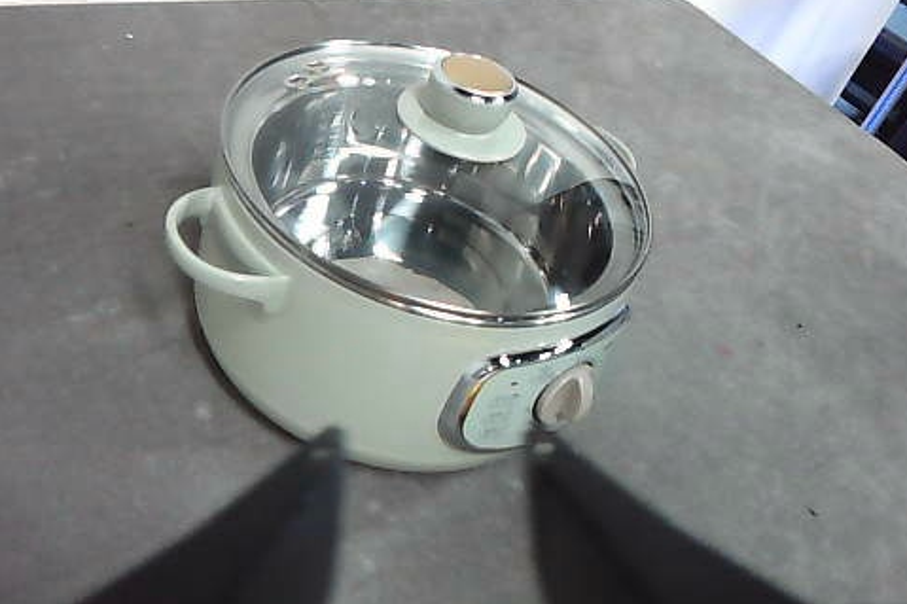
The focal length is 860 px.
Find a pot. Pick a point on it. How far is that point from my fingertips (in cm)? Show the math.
Where the fingertips would meet: at (433, 453), depth ≈ 13.3 cm
Pot: at (385, 355), depth ≈ 39.6 cm
Forward = object depth − fingertip depth = 39.6 − 13.3 = 26.3 cm
Right of the fingertips ≈ -2.2 cm
Down from the fingertips ≈ 0.8 cm
Straight-line distance = √(forward² + right² + down²) = √(26.3² + (-2.2)² + 0.8²) = 26.4 cm
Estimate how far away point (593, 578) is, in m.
0.095
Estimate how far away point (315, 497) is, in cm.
11.0
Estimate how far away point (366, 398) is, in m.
0.416
